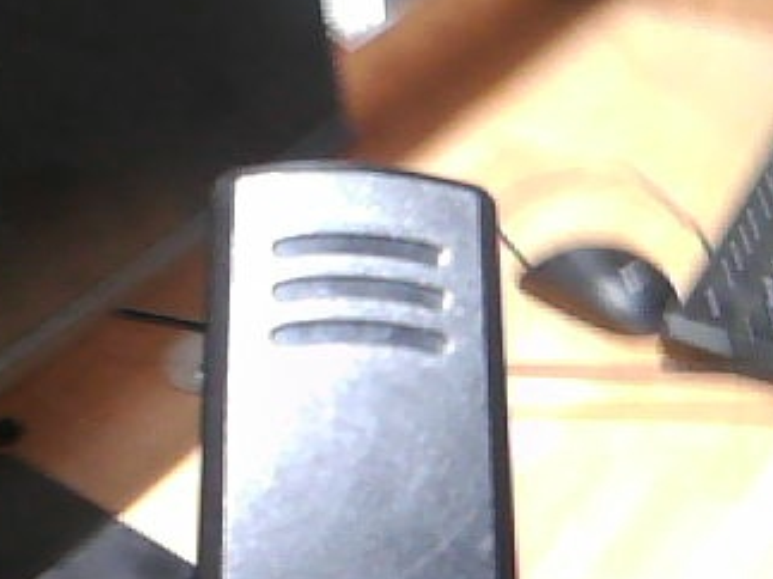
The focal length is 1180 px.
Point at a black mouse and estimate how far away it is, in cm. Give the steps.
Location: (606, 285)
Edges: (546, 258), (664, 311)
Size in the image = sqrt((664 - 546)^2 + (311 - 258)^2) = 129 px
Real size: about 8.2 cm
Distance from the camera = focal length * real size / size in the image = 1180 * 8.2 / 129 = 75.0 cm
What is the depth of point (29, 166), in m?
0.46
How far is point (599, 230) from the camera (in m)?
0.81
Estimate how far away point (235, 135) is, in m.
0.55
